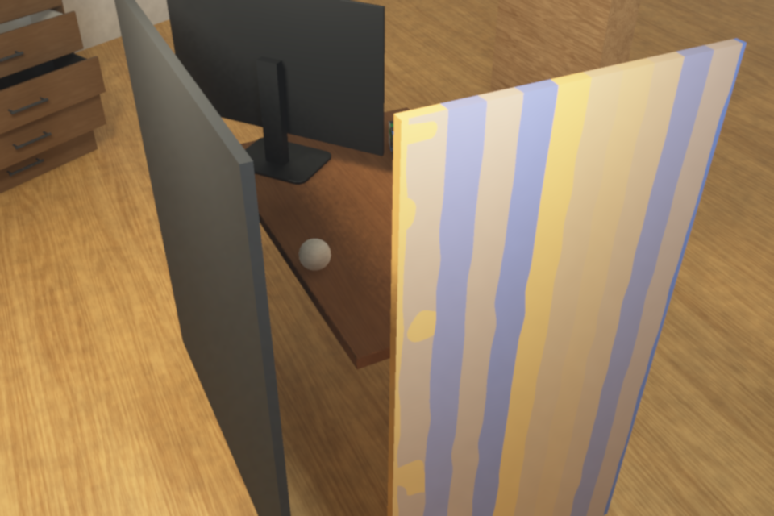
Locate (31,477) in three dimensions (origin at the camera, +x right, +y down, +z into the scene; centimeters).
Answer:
(-89.7, 55.4, 196.7)

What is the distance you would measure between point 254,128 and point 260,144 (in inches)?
58.14

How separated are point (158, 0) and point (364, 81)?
124.28 inches

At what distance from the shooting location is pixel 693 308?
2.519 meters

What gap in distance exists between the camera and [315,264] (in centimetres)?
160.4

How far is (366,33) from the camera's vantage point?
1691 millimetres

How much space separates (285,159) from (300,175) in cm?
6.9

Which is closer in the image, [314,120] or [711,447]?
[314,120]

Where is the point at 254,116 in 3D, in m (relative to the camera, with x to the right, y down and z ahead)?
(-0.333, -0.355, 1.957)

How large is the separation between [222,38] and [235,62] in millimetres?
64

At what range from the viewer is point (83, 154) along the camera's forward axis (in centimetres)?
325.7

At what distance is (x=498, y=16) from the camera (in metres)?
3.287

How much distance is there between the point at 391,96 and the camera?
376.0 centimetres

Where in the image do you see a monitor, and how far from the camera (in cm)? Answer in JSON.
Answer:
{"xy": [289, 74], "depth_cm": 184.0}

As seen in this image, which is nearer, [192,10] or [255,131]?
[192,10]

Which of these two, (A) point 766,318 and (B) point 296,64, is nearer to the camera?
(B) point 296,64

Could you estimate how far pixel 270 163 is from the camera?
1.978m

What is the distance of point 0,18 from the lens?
2.765 metres
